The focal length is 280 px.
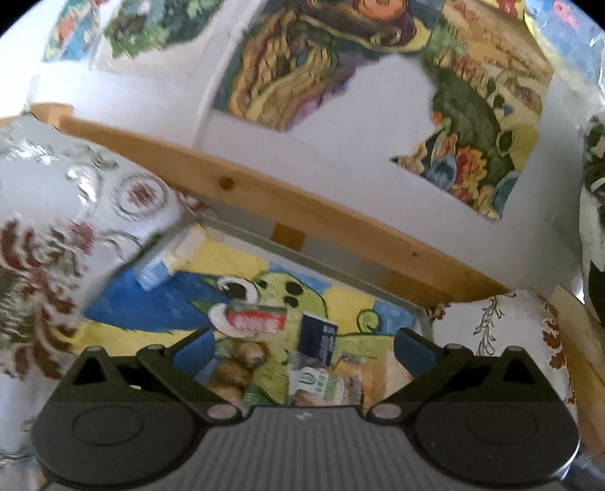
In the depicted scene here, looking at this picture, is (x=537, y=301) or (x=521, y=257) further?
(x=521, y=257)

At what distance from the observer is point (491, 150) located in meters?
0.381

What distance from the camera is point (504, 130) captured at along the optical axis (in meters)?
0.360

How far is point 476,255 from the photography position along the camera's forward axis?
1.523 feet

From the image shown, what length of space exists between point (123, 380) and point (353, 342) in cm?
29.9

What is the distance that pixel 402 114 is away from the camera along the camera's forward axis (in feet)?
1.232

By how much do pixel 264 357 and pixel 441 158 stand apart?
397 mm

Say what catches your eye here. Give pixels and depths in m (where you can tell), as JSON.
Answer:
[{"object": "clear green-labelled bag", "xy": [321, 383]}, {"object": "red-and-green labelled packet", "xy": [257, 316], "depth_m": 0.288}, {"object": "dark blue sachet", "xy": [317, 337], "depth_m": 0.312}, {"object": "shallow tray", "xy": [424, 314], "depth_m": 0.377}]

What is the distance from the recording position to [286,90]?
369 millimetres

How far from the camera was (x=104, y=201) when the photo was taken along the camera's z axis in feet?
0.814

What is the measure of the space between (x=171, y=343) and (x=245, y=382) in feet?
0.275

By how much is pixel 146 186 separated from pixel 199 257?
11.6 cm

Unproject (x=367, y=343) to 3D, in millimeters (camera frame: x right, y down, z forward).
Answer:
(79, 102, 339)

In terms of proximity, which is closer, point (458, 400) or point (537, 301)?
point (458, 400)

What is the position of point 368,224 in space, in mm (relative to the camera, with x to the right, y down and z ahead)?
(89, -52, 383)

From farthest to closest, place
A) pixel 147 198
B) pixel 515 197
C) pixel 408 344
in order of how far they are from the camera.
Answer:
1. pixel 515 197
2. pixel 147 198
3. pixel 408 344

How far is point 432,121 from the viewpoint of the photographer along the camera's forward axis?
1.229 feet

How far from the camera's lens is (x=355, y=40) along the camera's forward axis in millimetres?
327
